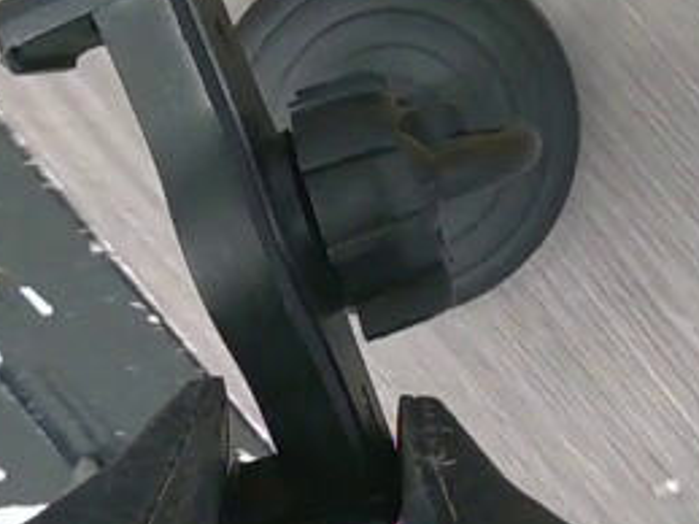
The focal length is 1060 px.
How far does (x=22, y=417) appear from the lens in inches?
14.62

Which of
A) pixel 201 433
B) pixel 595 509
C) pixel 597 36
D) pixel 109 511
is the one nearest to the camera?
pixel 109 511

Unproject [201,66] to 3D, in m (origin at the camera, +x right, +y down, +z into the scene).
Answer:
(-0.018, -0.024, 0.130)

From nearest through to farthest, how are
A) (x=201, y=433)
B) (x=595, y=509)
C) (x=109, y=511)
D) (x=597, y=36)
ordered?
(x=109, y=511), (x=201, y=433), (x=597, y=36), (x=595, y=509)

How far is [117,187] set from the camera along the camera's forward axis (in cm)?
35.4

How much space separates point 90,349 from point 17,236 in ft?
0.15

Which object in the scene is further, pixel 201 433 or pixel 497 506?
pixel 201 433

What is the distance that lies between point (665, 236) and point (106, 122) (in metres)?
0.18

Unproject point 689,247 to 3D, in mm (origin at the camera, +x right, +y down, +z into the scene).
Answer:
(104, -4, 326)

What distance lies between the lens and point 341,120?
0.14 m

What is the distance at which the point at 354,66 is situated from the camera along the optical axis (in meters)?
0.32

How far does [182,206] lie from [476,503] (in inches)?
2.20

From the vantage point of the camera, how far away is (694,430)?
335 millimetres

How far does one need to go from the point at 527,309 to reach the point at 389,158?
0.700ft

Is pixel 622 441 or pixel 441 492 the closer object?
pixel 441 492

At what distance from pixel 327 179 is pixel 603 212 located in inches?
8.36

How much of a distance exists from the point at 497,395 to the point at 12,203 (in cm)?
17.6

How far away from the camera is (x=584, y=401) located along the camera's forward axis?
0.34 metres

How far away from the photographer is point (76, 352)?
365mm

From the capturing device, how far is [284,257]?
0.13 m

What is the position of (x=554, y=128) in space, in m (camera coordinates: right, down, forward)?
(0.061, -0.040, 0.317)

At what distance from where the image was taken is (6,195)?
36.0 centimetres

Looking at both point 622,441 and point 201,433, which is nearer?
point 201,433
